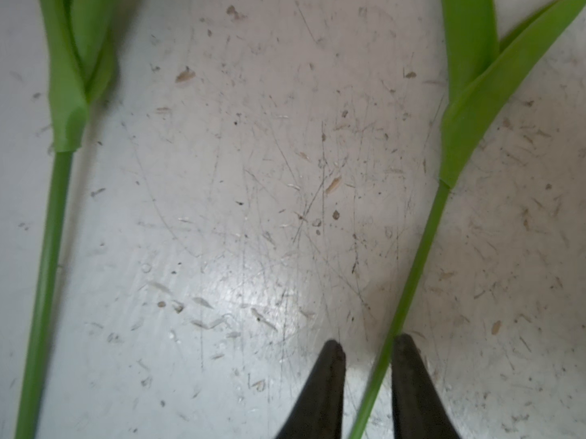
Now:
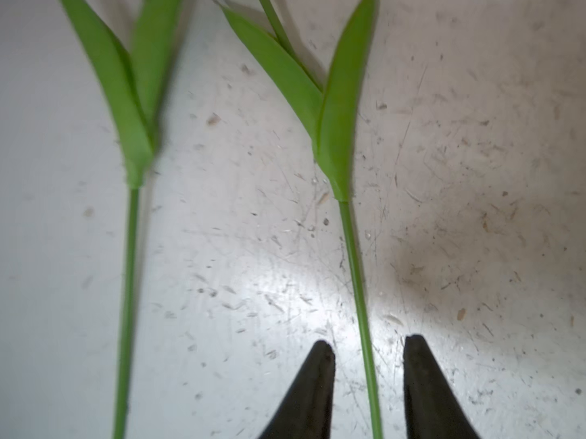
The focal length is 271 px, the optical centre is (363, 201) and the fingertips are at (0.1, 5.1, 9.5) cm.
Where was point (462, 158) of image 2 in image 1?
[503, 143]
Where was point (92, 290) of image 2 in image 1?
out of view
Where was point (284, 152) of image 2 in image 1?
[283, 124]
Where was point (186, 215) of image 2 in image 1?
[142, 202]
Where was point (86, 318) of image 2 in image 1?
out of view
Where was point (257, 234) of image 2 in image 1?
[243, 230]
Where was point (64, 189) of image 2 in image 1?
out of view
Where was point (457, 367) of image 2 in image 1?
[489, 389]
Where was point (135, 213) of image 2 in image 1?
[64, 196]
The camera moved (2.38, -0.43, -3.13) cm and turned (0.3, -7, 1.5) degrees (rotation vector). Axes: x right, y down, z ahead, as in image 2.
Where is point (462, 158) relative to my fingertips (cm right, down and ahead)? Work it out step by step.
Same point in image 1: (503, 143)
Lens distortion: small
Without the rotation = (503, 143) rotated by (-0.3, 7, -1.5) degrees = (546, 136)
Shift in x = 546 - 462 = 84 px
Pixels from centre = 546 - 363 = 183 px
Depth = (focal length * move right - pixels from centre * move ahead) / shift = (271 * 2.38 - 183 * (-3.13)) / 84 = (644.98 - (-572.79)) / 84 = 1217.77 / 84 = 14.5 cm
Right of the camera = (x - centre x) * depth / focal length = (462 - 363) * 14.5 / 271 = 5.3 cm
Down from the camera = (y - centre y) * depth / focal length = (158 - 201) * 14.5 / 271 = -2.3 cm
Offset = (right, down, depth) - fingertips = (5.3, -2.3, 14.5) - (0.1, 5.1, 9.5) = (5.2, -7.4, 5.0) cm
If I closed now, would that point be between the fingertips? no
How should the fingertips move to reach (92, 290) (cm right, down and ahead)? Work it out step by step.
Same point in image 1: out of view, so can't triangulate
Depth by eye ~ 16.5 cm
Right of the camera ~ -16.6 cm
Down from the camera ~ 5.1 cm
Offset = (right, down, depth) - fingertips = (-16.6, 5.1, 16.5) - (0.1, 5.1, 9.5) = (-16.7, 0.0, 7.0) cm
If I closed now, would that point be between the fingertips? no
